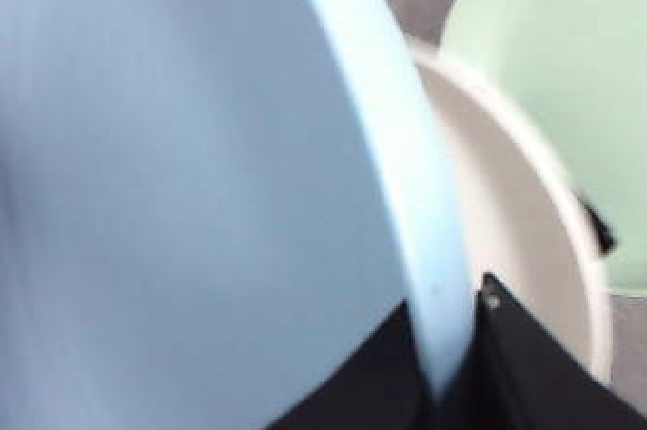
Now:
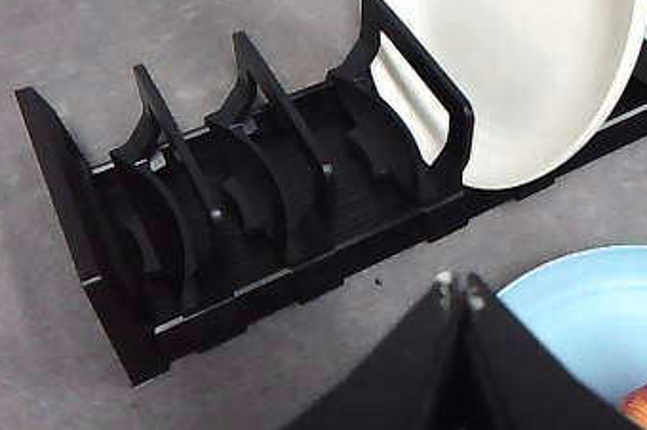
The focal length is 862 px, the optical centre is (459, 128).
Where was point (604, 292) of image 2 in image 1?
out of view
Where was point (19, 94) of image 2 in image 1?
out of view
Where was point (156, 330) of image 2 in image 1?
out of view
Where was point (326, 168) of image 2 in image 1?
out of view
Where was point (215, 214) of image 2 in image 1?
out of view
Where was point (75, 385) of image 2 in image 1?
out of view
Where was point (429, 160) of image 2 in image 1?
out of view
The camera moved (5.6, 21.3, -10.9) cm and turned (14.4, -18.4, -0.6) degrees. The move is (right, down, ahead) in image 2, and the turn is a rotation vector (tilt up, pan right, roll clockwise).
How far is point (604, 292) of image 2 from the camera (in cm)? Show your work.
Same point in image 1: out of view, so can't triangulate
Depth by eye ≈ 39.6 cm
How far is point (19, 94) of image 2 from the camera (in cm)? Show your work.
Same point in image 1: out of view, so can't triangulate
Depth by eye ≈ 38.7 cm
